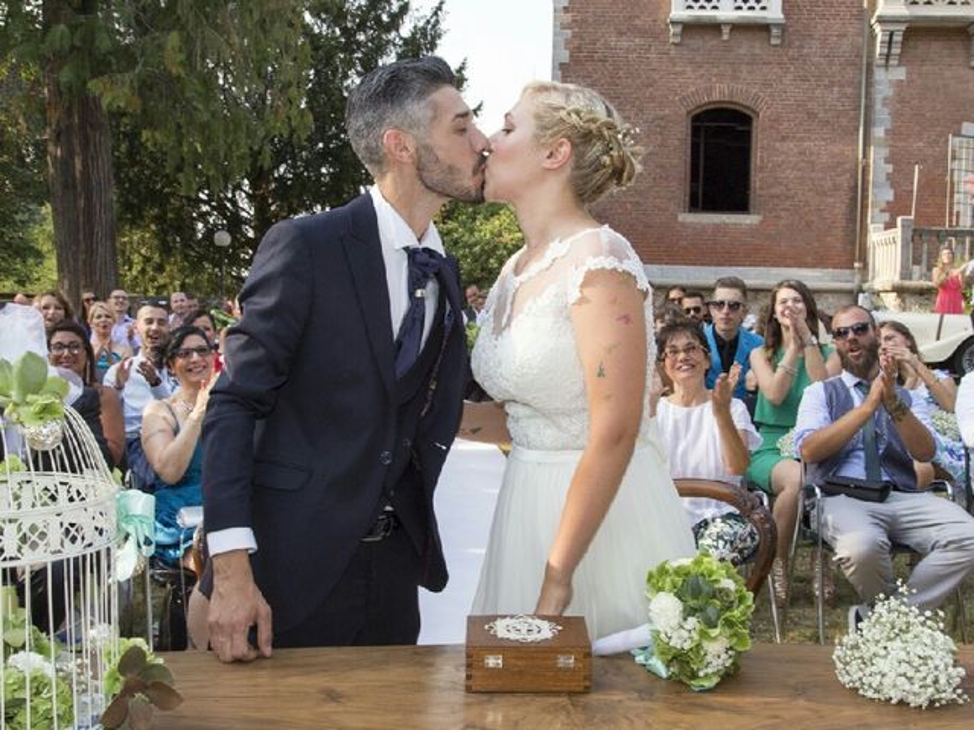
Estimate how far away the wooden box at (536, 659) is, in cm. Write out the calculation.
Opposite edges: (464, 654), (592, 654)
Real size: about 23.6 cm
Size in pixels = 592 - 464 = 128 px
Focal length: about 1100 px
Depth = focal length * real size / size in pixels = 1100 * 23.6 / 128 = 202.8 cm
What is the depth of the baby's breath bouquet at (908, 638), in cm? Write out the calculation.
Opposite edges: (834, 669), (965, 669)
Real size: about 24.2 cm
Size in pixels = 965 - 834 = 131 px
Depth = focal length * real size / size in pixels = 1100 * 24.2 / 131 = 203.2 cm
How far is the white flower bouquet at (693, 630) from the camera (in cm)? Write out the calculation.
Opposite edges: (699, 551), (698, 691)
Real size: about 26.8 cm
Size in pixels = sqrt((699 - 698)^2 + (691 - 551)^2) = 140 px
Depth = focal length * real size / size in pixels = 1100 * 26.8 / 140 = 210.6 cm
